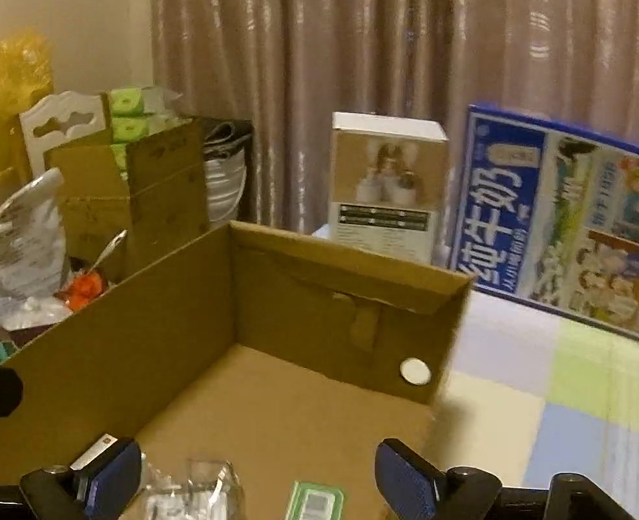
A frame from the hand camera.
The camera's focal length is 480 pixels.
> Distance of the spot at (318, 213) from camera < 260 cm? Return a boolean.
True
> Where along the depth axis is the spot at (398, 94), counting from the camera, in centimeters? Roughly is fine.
140 cm
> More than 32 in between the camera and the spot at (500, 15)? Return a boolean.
True
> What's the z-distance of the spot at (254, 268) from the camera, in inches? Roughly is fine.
16 in
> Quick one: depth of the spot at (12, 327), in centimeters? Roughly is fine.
84 cm
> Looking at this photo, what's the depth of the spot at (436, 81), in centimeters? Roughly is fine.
135 cm
